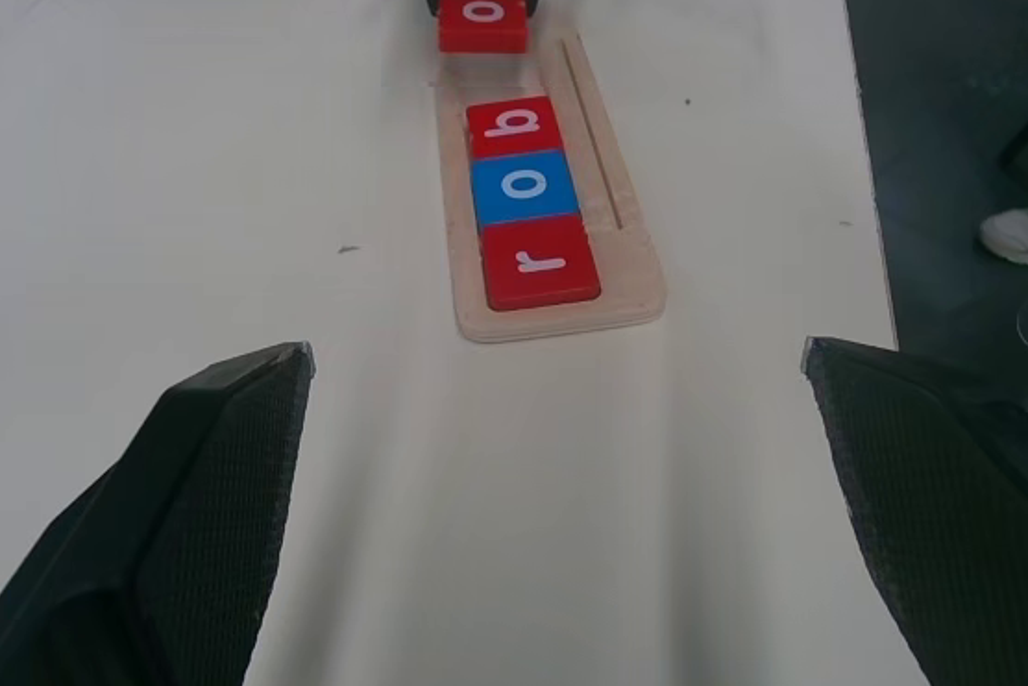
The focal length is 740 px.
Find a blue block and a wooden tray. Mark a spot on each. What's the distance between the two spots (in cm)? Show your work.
Blue block: at (518, 187), depth: about 23.0 cm
Wooden tray: at (633, 298), depth: about 20.7 cm
Gap in the image plane: about 4.7 cm
Depth gap = 23.0 - 20.7 = 2.3 cm
Distance = sqrt(gap in the image plane^2 + depth gap^2) = sqrt(4.7^2 + 2.3^2) = 5.2 cm
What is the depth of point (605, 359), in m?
0.197
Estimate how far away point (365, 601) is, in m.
0.160
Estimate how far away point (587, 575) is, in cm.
16.1
